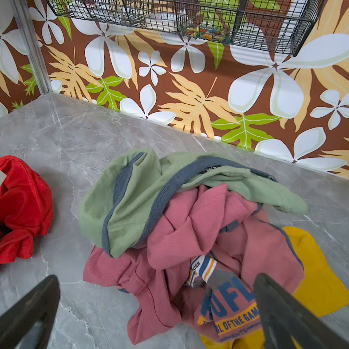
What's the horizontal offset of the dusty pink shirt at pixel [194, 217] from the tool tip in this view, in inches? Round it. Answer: Right: 2 in.
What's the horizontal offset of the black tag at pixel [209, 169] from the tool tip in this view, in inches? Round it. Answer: Right: 3 in.
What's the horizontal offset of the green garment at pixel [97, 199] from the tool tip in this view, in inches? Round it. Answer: Left: 3 in.
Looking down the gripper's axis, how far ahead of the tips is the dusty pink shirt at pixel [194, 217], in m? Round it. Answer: Approx. 0.12 m.
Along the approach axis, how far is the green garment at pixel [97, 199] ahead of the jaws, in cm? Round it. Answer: Approx. 16 cm.
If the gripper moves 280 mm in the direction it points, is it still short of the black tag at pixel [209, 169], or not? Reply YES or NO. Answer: NO.
